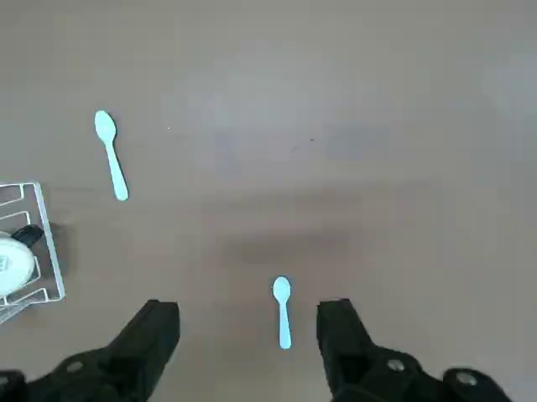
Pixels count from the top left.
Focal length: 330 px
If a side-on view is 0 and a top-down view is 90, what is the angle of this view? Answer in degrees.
About 80°.
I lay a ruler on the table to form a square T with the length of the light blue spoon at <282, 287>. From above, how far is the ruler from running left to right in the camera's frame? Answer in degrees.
About 2°.
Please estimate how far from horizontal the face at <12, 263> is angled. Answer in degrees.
About 28°.
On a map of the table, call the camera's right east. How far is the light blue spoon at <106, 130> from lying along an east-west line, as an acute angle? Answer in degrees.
About 79°.
